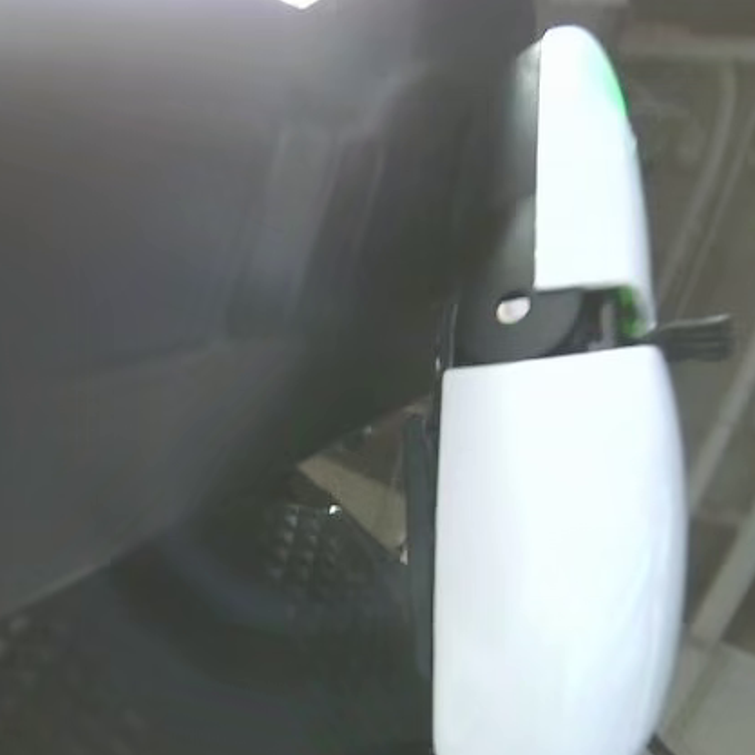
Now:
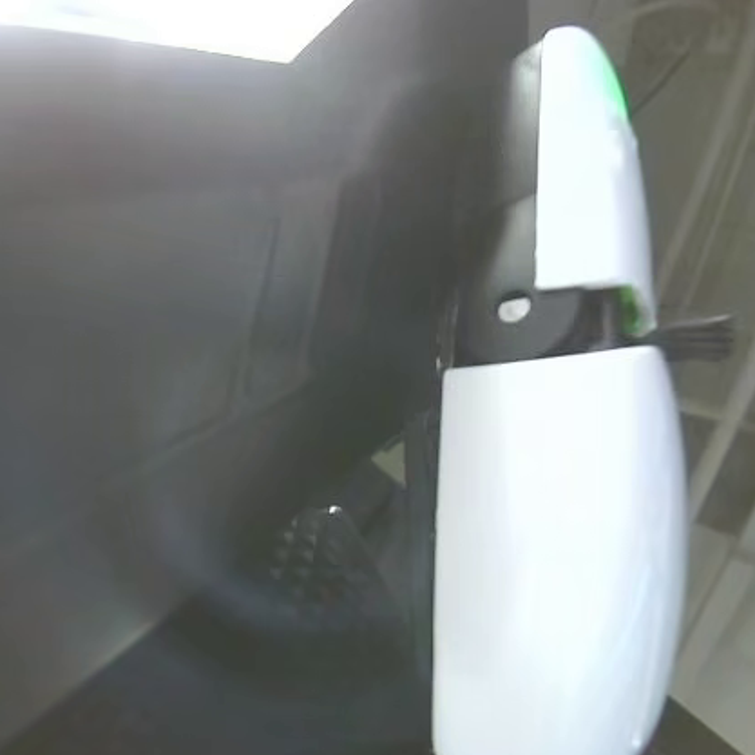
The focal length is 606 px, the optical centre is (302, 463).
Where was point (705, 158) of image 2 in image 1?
[671, 254]
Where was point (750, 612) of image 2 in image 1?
[699, 701]
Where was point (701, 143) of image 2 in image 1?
[668, 240]
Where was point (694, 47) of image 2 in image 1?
[665, 153]
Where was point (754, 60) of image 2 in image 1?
[718, 170]
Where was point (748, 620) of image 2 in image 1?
[697, 709]
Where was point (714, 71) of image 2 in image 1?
[682, 176]
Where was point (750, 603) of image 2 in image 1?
[699, 692]
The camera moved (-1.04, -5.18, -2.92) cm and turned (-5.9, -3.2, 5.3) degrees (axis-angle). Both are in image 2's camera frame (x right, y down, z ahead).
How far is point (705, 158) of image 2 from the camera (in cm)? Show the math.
Same point in image 1: (671, 254)
Lens distortion: too large to triangulate
Depth by eye ~ 194.4 cm
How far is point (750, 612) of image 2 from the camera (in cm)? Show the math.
Same point in image 1: (699, 701)
Lens distortion: too large to triangulate
Depth by eye ~ 249.3 cm
